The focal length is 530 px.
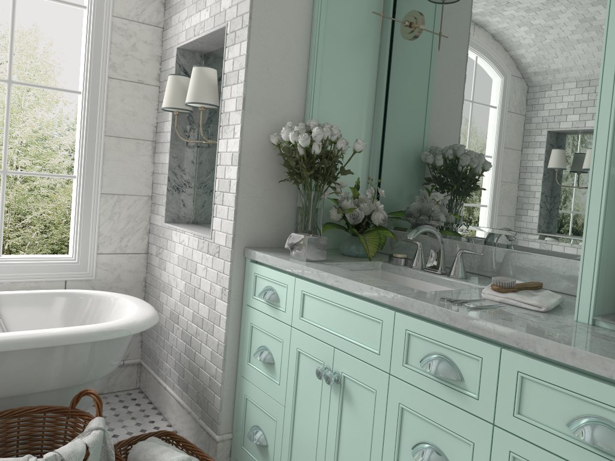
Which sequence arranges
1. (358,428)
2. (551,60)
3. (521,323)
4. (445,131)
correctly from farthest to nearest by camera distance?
1. (445,131)
2. (551,60)
3. (358,428)
4. (521,323)

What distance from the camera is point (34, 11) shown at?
297 inches

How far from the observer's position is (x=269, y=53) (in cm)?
261

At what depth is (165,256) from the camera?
330 centimetres

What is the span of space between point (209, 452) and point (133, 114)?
82.4 inches

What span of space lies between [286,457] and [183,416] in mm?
960

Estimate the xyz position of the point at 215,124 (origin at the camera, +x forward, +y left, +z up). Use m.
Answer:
(3.22, 0.56, 0.51)

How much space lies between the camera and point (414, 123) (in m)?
2.71

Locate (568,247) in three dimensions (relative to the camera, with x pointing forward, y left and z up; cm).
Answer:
(201, -98, -15)

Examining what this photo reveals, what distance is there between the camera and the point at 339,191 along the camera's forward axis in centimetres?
270

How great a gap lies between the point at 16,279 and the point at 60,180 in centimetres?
524

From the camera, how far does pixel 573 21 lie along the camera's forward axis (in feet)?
6.71

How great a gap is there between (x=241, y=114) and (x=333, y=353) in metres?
1.21

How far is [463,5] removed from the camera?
8.15ft

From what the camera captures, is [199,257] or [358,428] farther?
[199,257]

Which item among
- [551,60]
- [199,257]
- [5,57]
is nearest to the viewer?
[551,60]

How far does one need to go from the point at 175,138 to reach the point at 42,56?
5537mm

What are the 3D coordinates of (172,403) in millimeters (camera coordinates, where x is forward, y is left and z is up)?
(3122, 791, -1144)

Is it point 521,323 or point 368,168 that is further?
point 368,168

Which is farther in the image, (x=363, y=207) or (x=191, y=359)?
(x=191, y=359)

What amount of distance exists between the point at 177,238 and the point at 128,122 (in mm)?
871

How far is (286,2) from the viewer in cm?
264

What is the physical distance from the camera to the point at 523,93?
7.24 ft
